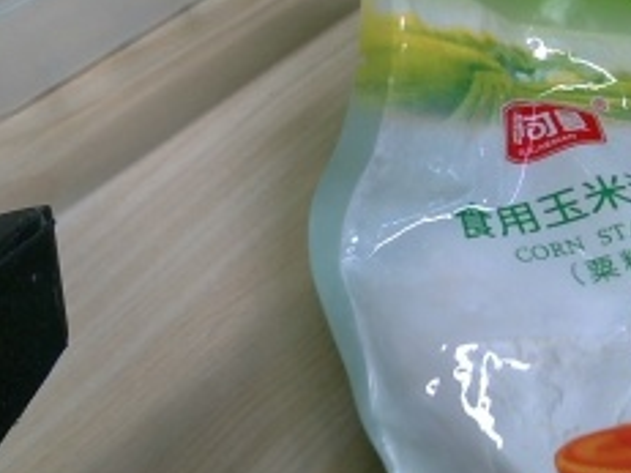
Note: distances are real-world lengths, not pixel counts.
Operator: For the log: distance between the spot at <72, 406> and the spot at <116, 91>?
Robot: Approximately 3in
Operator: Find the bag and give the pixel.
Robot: <534, 296>
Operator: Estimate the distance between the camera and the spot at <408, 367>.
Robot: Approximately 5in
